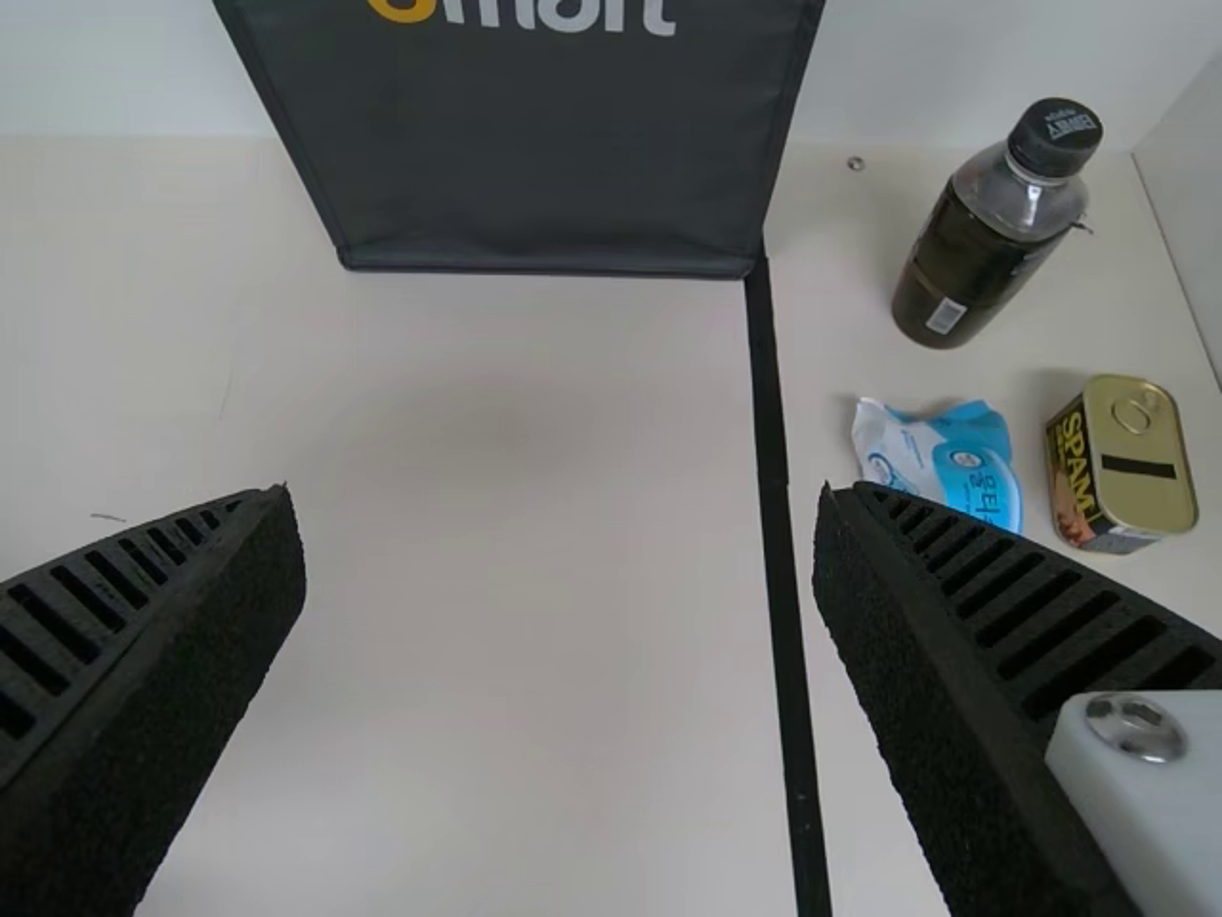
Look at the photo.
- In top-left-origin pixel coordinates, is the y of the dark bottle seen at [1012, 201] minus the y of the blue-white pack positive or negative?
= negative
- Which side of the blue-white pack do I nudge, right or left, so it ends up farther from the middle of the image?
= left
